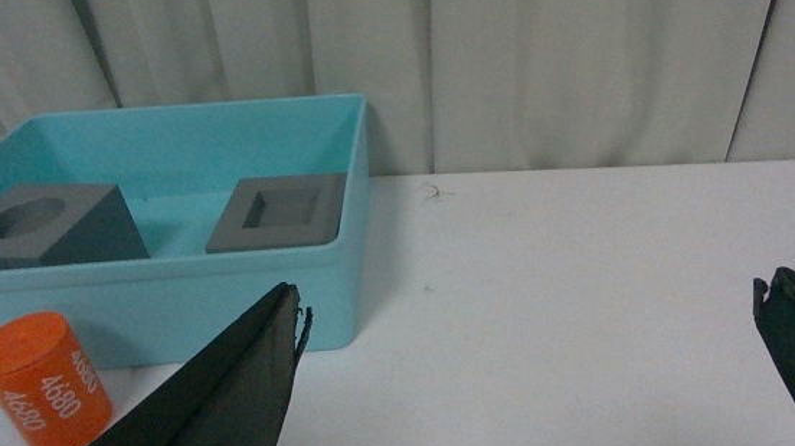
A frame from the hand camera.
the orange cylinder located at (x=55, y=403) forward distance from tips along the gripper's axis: 14 centimeters.
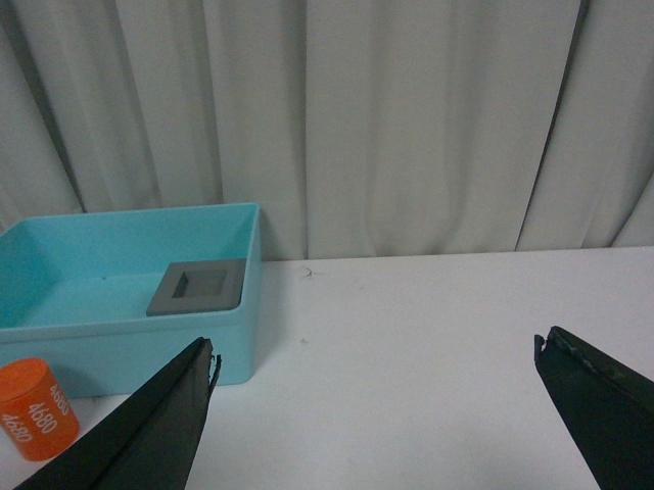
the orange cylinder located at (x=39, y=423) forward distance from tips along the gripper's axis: 14 centimeters.
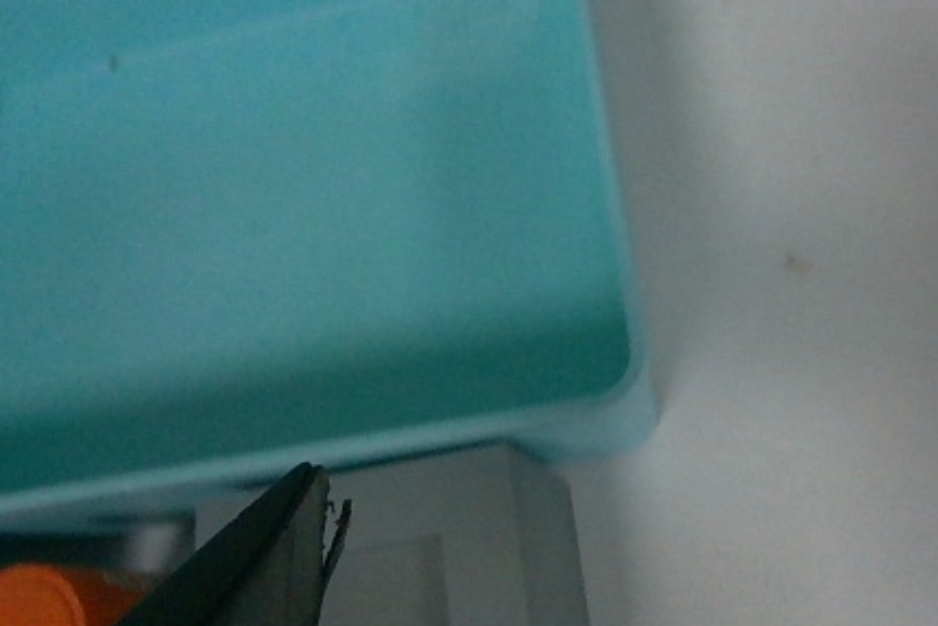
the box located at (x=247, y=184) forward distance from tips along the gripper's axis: 27 centimeters.
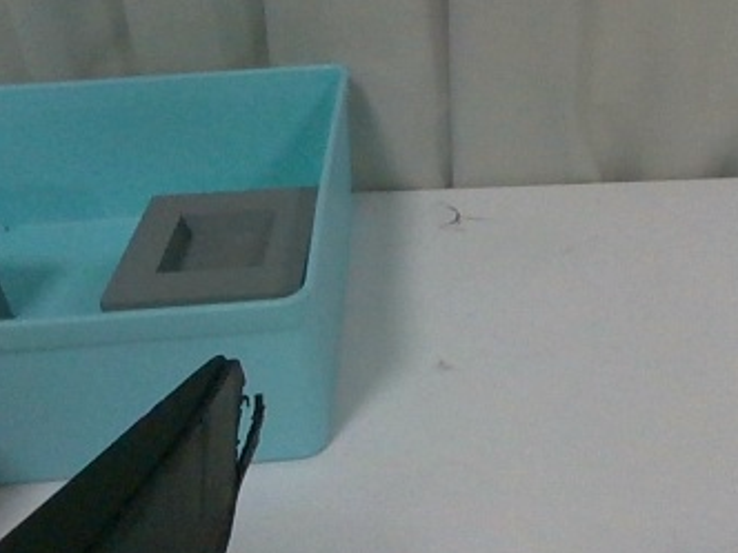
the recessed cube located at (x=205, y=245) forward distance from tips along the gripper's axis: 29 centimeters.
